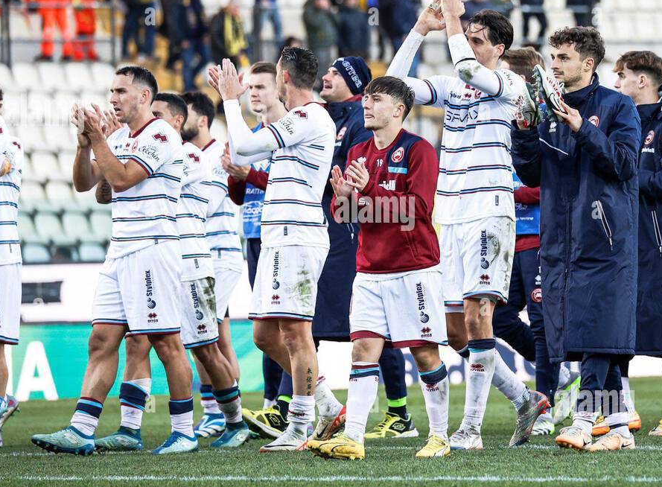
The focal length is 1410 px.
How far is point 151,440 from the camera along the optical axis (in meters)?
9.52

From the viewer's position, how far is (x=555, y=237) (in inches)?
307

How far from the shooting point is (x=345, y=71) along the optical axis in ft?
29.8

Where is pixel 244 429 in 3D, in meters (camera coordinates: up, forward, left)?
(-1.21, 9.18, 0.56)

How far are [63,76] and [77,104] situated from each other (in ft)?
35.0

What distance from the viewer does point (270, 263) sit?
27.4 feet

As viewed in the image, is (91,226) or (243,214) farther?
(91,226)

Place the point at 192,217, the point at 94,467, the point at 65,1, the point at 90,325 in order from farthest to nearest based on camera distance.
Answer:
1. the point at 65,1
2. the point at 90,325
3. the point at 192,217
4. the point at 94,467

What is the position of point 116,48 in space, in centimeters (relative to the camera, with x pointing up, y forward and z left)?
(264, 1923, 290)

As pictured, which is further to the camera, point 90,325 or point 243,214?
point 90,325

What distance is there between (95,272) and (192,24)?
207 inches

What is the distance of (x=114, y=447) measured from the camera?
27.9 ft

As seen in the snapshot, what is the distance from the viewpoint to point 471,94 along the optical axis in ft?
27.3

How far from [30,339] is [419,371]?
6.80 metres

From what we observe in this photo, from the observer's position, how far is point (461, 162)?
8325 mm

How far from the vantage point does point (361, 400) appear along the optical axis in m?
7.62

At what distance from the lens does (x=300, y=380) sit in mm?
8258

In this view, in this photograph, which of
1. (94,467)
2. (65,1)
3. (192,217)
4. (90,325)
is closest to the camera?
(94,467)

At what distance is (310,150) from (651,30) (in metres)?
14.3

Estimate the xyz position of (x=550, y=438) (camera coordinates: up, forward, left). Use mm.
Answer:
(-1241, 8959, -1400)

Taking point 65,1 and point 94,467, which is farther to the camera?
point 65,1

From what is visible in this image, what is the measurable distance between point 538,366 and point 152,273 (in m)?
2.76

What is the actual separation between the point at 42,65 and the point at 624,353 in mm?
12626
